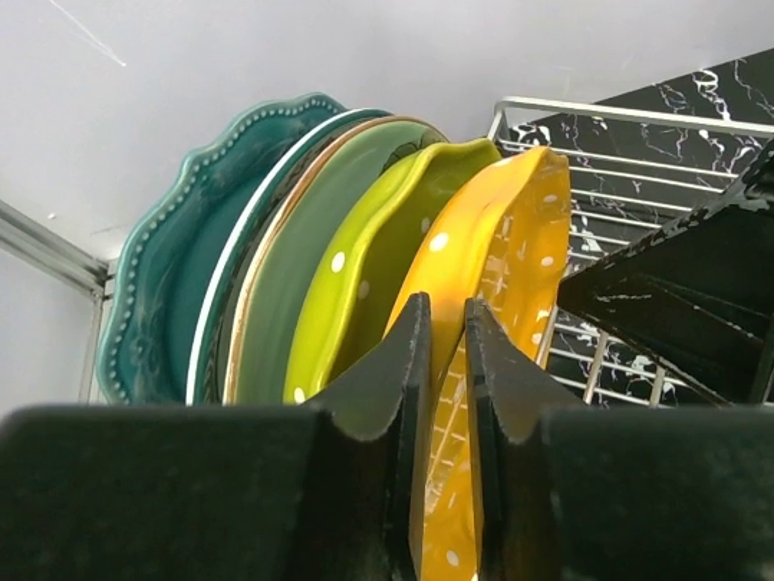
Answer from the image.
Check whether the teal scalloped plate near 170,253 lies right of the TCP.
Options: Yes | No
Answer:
No
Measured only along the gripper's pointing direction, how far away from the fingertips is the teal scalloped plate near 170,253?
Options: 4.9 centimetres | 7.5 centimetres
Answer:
4.9 centimetres
